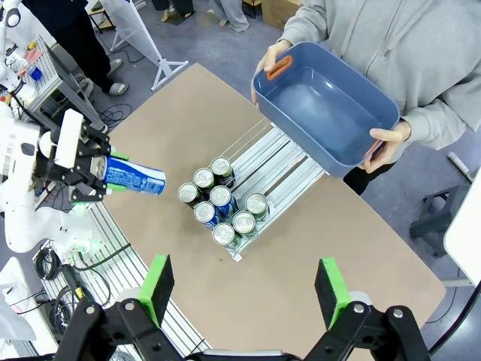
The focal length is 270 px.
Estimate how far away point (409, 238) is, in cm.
150.9
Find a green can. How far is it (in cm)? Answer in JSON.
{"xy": [256, 202], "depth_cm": 62.6}
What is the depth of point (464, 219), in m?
0.66
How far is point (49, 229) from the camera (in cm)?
73.6
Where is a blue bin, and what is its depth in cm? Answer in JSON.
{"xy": [313, 95], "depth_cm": 62.7}
